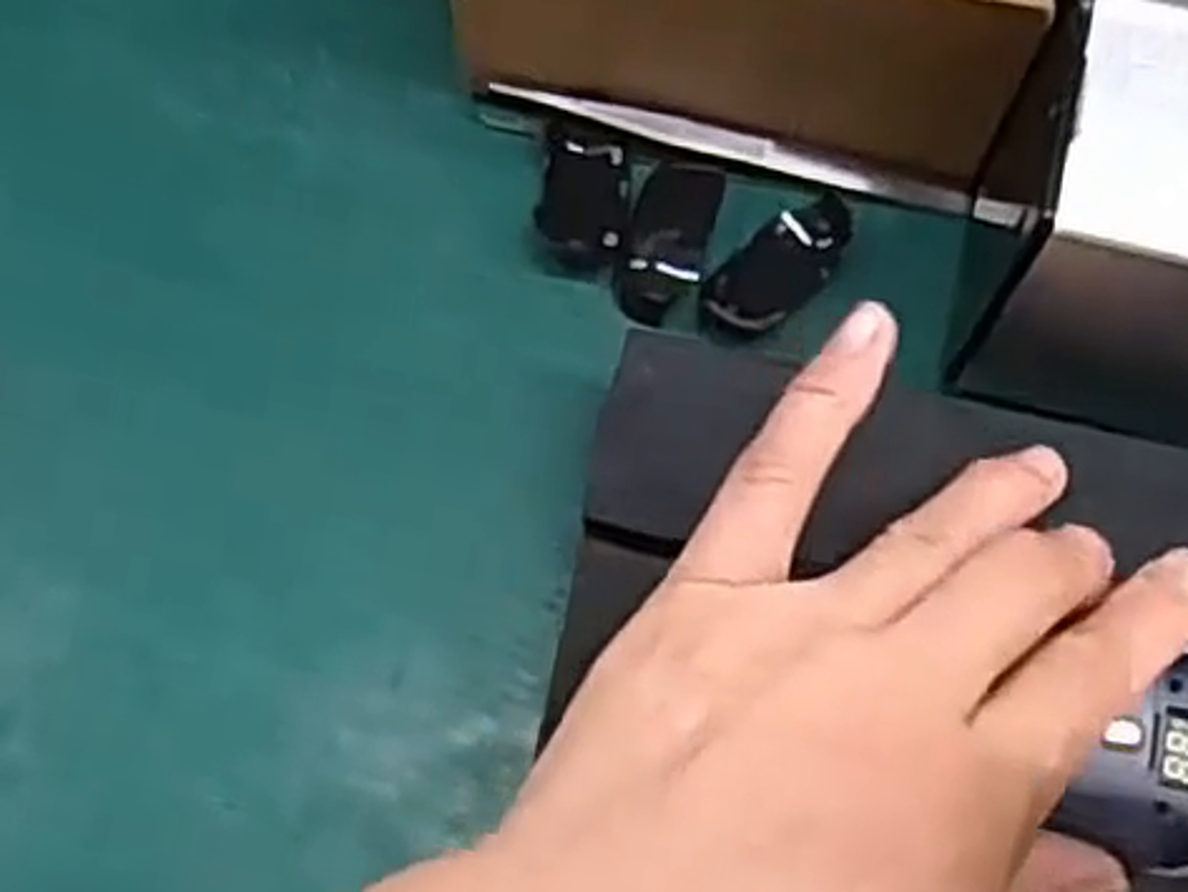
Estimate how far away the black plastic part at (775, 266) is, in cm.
36.9
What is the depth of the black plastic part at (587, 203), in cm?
38.0
